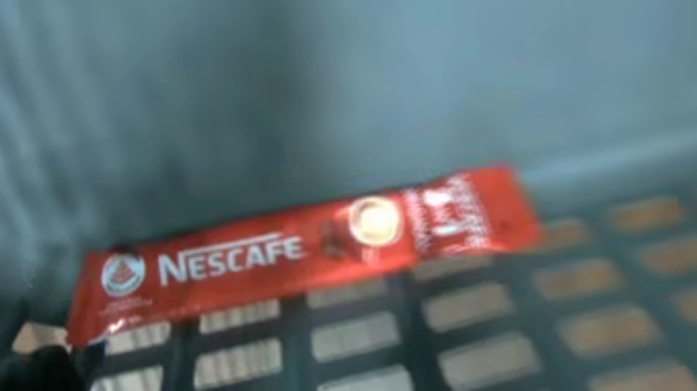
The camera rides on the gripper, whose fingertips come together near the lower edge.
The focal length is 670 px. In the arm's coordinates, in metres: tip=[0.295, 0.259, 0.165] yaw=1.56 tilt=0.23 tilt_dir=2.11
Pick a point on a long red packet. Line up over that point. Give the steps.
Long red packet: pixel (276, 256)
Where the gripper would land: (332, 111)
Offset right in the image ≈ -0.021 m
Offset up in the image ≈ -0.043 m
Image right, in the arm's axes = (cos(yaw), sin(yaw)) = (cos(1.56), sin(1.56)) = (0.011, 1.000)
Image up, in the arm's axes = (-sin(yaw), cos(yaw)) = (-1.000, 0.011)
Move = offset right × image right + offset up × image up = -0.021 × (0.011, 1.000) + (-0.043) × (-1.000, 0.011) = (0.043, -0.021) m
Goal = tip + move = (0.295, 0.259) + (0.043, -0.021) = (0.338, 0.238) m
Distance to move = √(0.043² + (-0.021)²) = 0.048 m
Lined up before the move (within 0.02 m)? 0.048 ≥ 0.02, so no
